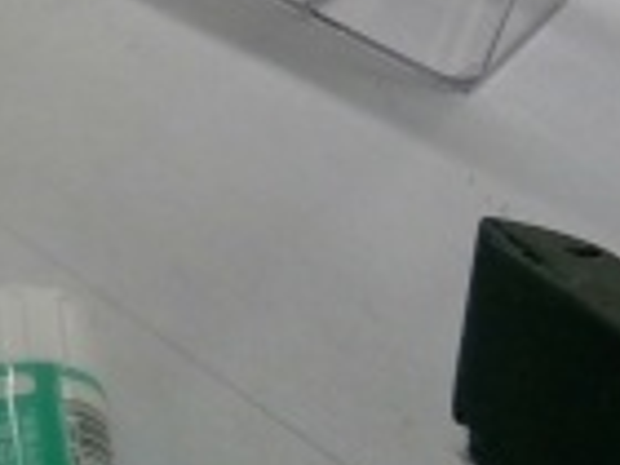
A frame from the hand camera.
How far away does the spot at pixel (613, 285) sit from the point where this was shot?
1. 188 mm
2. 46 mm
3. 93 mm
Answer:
3.
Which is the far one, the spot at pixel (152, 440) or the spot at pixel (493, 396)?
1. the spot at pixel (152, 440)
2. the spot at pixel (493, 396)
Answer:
1.
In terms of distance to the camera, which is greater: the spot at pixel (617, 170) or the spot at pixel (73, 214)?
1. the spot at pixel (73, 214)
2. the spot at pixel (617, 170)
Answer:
2.
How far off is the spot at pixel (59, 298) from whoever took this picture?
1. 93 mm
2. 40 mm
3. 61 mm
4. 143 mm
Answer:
4.
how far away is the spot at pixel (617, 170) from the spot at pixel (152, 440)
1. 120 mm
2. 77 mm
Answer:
1.
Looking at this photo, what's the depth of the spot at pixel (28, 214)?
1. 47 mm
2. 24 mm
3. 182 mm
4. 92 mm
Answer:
3.
